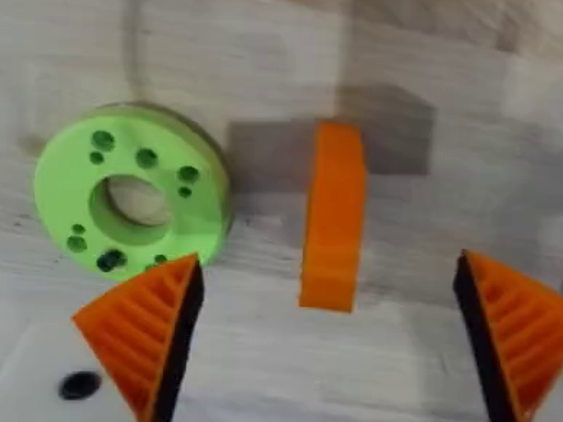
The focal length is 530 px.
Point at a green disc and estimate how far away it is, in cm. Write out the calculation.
Location: (131, 140)
Endpoints: (38, 209), (225, 170)
Apparent span = √((225 − 38)² + (209 − 170)²) = 191 px
Actual span ≈ 8.9 cm
Distance from the camera = focal length × actual span ÷ apparent span = 530 × 8.9 ÷ 191 = 24.7 cm
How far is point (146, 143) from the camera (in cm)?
22.8
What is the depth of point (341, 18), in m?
0.220
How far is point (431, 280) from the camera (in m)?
0.291
